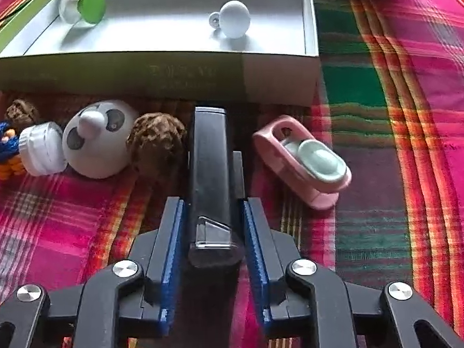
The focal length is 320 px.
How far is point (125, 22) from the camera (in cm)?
25.5
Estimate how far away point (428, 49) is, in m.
0.195
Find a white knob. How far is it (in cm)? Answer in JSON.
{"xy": [233, 18], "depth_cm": 20.3}
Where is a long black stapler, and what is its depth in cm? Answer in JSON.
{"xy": [212, 163], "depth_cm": 12.3}
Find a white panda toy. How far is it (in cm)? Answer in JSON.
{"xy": [98, 137], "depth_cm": 15.2}
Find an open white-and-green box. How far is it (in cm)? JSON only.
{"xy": [109, 75], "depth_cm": 18.0}
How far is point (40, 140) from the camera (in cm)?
14.8
